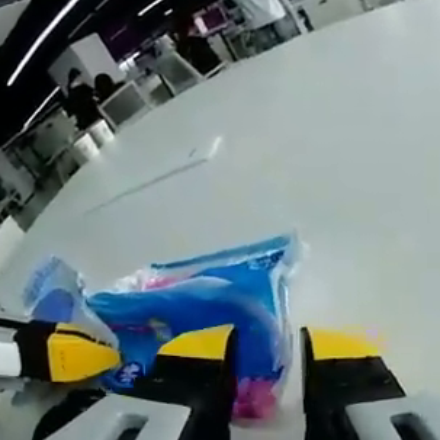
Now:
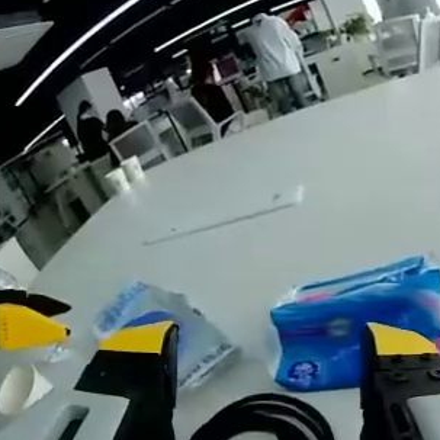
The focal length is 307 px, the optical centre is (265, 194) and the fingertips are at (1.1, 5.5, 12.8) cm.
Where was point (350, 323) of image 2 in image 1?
[167, 324]
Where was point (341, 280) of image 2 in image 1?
[194, 262]
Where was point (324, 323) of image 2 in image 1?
[146, 321]
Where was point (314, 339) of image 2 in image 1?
[143, 337]
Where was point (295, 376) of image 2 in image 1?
[119, 379]
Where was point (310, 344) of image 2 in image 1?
[138, 344]
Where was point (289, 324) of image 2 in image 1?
[115, 318]
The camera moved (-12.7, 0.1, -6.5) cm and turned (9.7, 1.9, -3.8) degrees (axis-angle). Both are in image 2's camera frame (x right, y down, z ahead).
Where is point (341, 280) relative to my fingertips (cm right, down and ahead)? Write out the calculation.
In image 1: (194, 262)
Lens distortion: small
Without the rotation = (194, 262) rotated by (-9.7, -1.9, 3.8) degrees = (173, 314)
Parallax in x = 173 − 341 = -168 px
Pixels from centre = 173 − 265 = -92 px
Depth = (focal length × move right − pixels from centre × move ahead) ÷ parallax = (307 × (-12.7) − (-92) × (-6.5)) ÷ (-168) = (-3898.9 − 598) ÷ (-168) = -4496.9 ÷ (-168) = 26.8 cm
Right of the camera ≈ 7.0 cm
Down from the camera ≈ 7.9 cm
Offset = (right, down, depth) − fingertips = (7.0, 7.9, 26.8) − (1.1, 5.5, 12.8) = (5.9, 2.4, 14.0) cm
Between the fingers? no
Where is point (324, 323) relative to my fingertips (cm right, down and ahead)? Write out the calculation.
In image 1: (146, 321)
Lens distortion: too large to triangulate
Depth ≈ 21.2 cm
Right of the camera ≈ 4.4 cm
Down from the camera ≈ 9.6 cm
Offset = (right, down, depth) − fingertips = (4.4, 9.6, 21.2) − (1.1, 5.5, 12.8) = (3.3, 4.1, 8.4) cm
Between the fingers? no
